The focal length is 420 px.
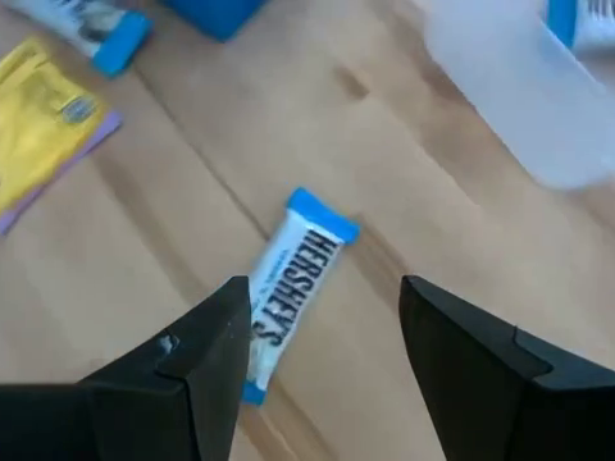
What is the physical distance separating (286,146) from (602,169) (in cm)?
14.7

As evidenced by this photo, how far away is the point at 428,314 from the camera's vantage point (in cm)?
9.0

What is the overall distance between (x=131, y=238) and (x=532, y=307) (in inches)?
7.13

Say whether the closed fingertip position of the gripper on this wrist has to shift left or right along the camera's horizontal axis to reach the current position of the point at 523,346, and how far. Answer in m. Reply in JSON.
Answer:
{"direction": "right", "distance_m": 0.028}

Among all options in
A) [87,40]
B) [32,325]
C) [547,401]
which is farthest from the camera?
[87,40]

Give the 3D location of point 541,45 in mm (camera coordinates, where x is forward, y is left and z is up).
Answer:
(209, -116, 92)

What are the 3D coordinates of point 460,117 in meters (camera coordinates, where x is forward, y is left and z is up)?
(0.204, -0.074, 0.055)

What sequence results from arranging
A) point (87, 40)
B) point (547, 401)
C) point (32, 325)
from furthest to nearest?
point (87, 40)
point (32, 325)
point (547, 401)

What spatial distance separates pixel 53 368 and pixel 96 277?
42mm

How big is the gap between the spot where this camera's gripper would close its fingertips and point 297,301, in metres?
0.07

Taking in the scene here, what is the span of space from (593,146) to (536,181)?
0.03 meters

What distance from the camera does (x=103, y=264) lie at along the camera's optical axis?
0.19 m

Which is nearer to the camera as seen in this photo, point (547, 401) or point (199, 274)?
point (547, 401)

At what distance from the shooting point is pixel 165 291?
0.609ft

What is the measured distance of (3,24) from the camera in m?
0.22

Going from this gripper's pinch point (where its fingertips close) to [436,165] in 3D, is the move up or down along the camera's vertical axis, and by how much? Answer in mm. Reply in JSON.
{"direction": "up", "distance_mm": 48}

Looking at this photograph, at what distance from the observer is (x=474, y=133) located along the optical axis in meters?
0.20

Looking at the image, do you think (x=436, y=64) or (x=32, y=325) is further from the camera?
(x=436, y=64)

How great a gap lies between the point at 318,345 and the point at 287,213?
5.9 cm

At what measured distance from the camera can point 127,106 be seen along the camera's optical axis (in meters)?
0.21

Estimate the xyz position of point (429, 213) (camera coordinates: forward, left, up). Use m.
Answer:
(0.193, -0.056, 0.008)

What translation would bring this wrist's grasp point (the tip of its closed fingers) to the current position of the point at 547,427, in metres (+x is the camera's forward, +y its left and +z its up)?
(-0.053, -0.025, -0.009)

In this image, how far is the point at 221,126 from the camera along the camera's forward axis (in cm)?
20.6

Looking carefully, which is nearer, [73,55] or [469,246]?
[469,246]

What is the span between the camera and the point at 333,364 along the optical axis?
17.7 cm

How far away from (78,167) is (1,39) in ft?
0.31

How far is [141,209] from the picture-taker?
195 mm
